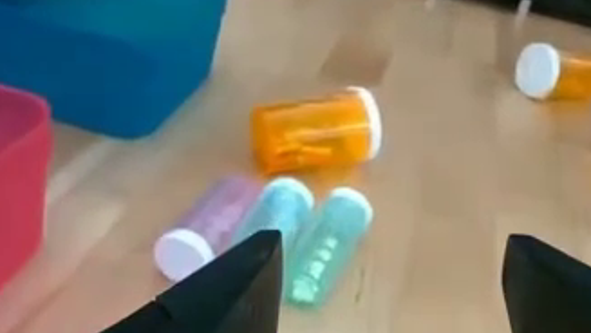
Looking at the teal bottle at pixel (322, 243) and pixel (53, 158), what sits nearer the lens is the teal bottle at pixel (322, 243).
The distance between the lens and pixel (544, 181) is 38.2cm.
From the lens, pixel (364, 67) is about 48.4cm away.
